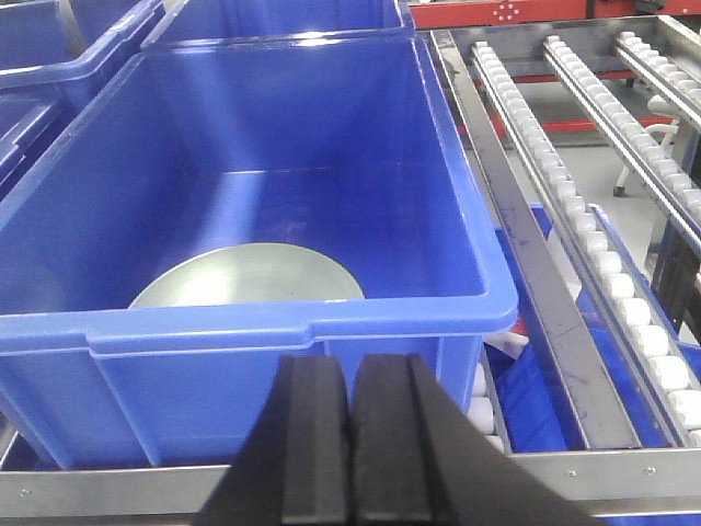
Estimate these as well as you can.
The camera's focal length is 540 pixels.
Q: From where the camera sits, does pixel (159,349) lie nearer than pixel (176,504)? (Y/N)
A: Y
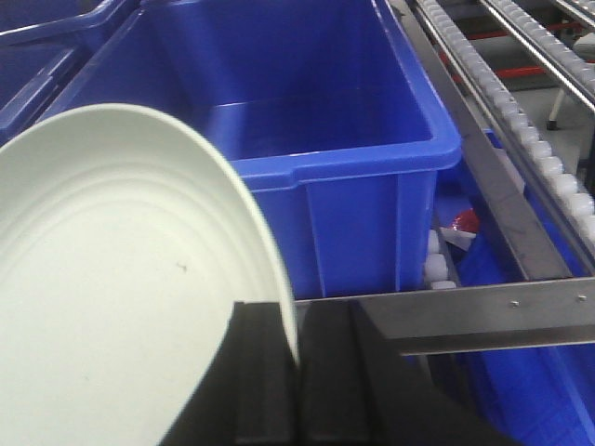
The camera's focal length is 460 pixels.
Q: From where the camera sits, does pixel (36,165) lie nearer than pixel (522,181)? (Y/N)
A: Y
